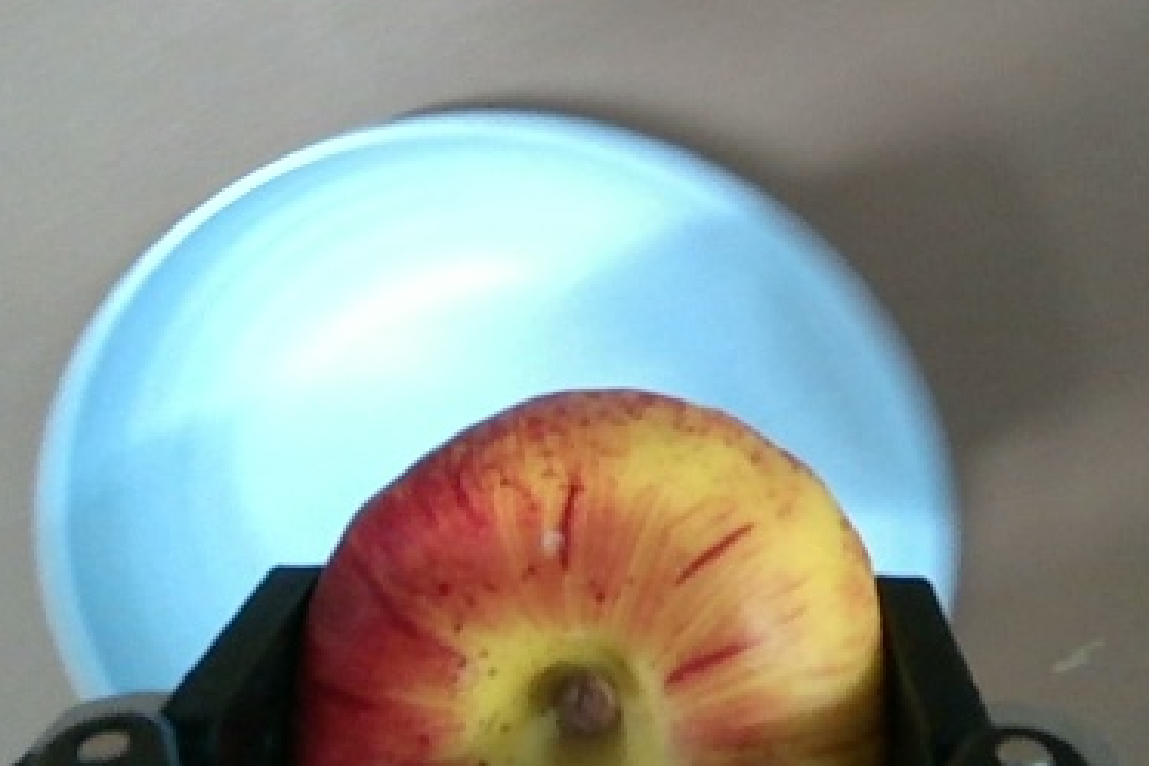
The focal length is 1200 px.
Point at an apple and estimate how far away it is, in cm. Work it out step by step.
Pixel: (591, 665)
Edge pixels: (301, 665), (881, 665)
Size in the image = 881 - 301 = 580 px
Real size ≈ 6.4 cm
Depth = focal length · real size / size in the image = 1200 · 6.4 / 580 = 13.2 cm
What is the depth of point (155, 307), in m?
0.262
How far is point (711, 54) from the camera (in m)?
0.264
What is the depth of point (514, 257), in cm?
27.0
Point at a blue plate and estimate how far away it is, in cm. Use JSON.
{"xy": [433, 270], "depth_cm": 27.2}
